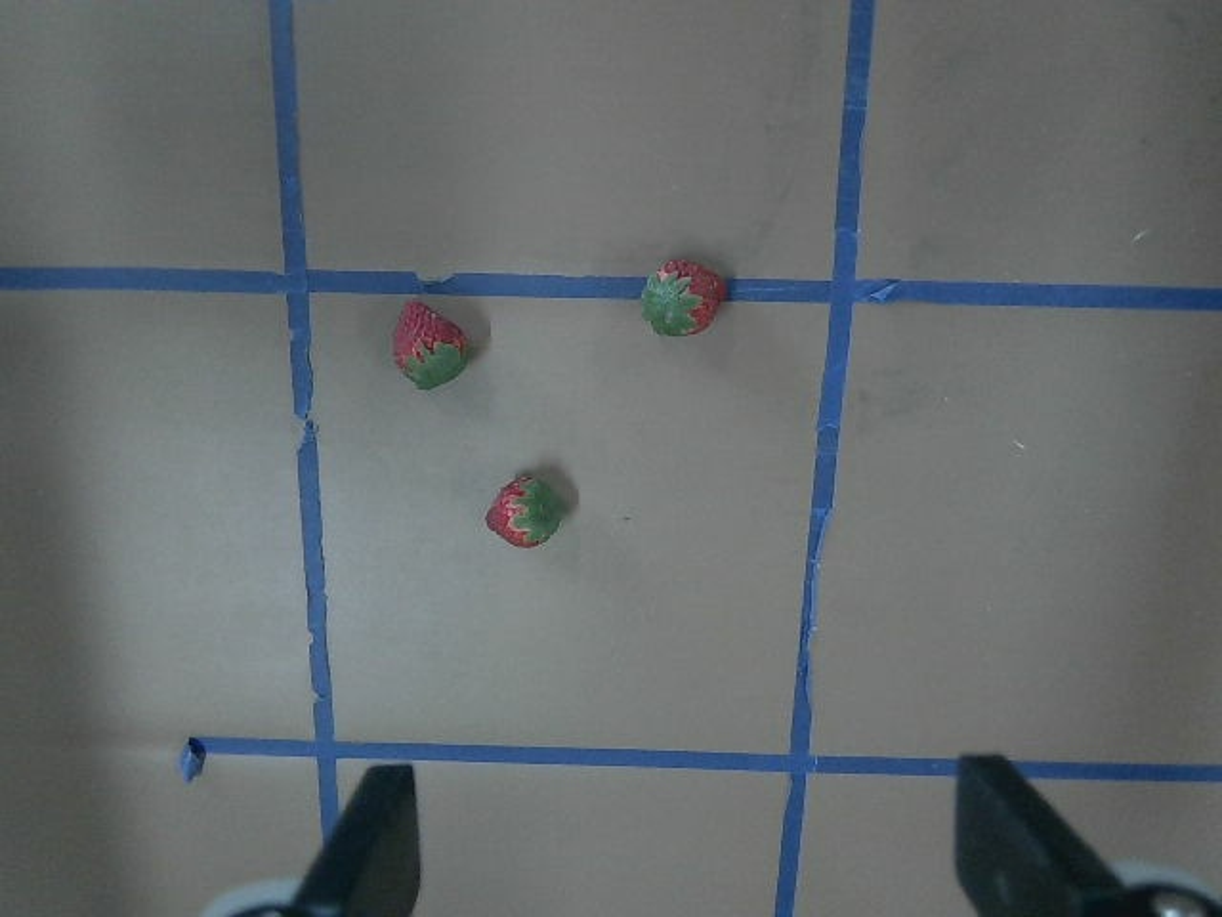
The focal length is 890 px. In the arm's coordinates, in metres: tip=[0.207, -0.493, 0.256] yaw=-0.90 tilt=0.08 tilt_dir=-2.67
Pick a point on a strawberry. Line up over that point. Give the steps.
Strawberry: pixel (430, 344)
Spot straight below the gripper: (652, 486)
Gap right in the picture ≈ -0.093 m
Gap up in the picture ≈ 0.070 m
Picture right, in the arm's axes = (cos(yaw), sin(yaw)) = (cos(-0.90), sin(-0.90)) = (0.622, -0.783)
Picture up, in the arm's axes = (-sin(yaw), cos(yaw)) = (0.783, 0.622)
Move = gap right × picture right + gap up × picture up = -0.093 × (0.622, -0.783) + 0.070 × (0.783, 0.622) = (-0.003, 0.116) m
Goal = tip + move = (0.207, -0.493) + (-0.003, 0.116) = (0.204, -0.377) m
Length of the move = √((-0.003)² + 0.116²) = 0.116 m
Lined up already (within 0.02 m)? 0.116 ≥ 0.02, so no
